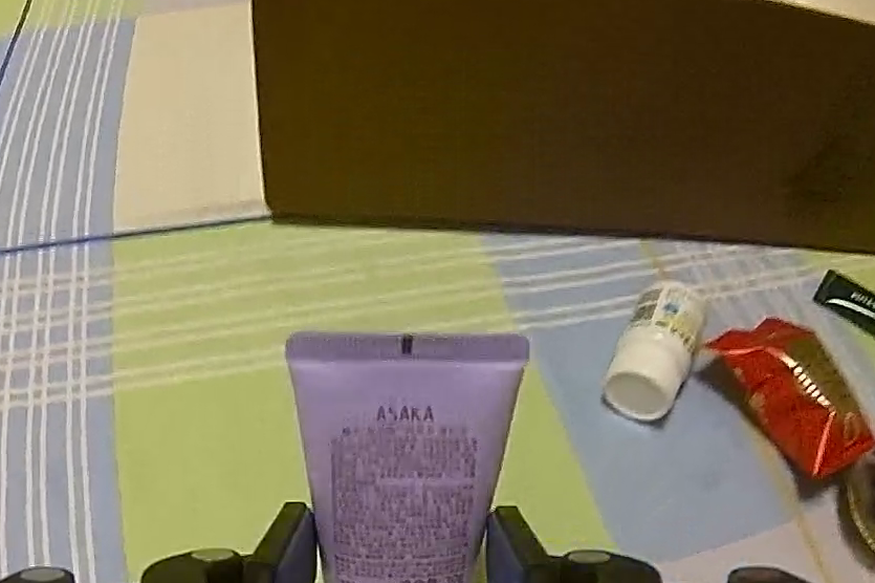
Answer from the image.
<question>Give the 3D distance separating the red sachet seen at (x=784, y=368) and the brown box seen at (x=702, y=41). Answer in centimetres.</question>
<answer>about 11.6 cm</answer>
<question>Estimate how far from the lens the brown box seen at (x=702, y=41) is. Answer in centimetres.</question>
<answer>about 24.0 cm</answer>
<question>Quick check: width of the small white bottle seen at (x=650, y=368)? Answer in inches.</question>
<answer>about 1.0 in</answer>
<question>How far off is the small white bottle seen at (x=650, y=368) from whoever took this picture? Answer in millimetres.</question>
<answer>about 250 mm</answer>
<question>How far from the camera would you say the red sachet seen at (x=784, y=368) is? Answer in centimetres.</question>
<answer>about 25.0 cm</answer>
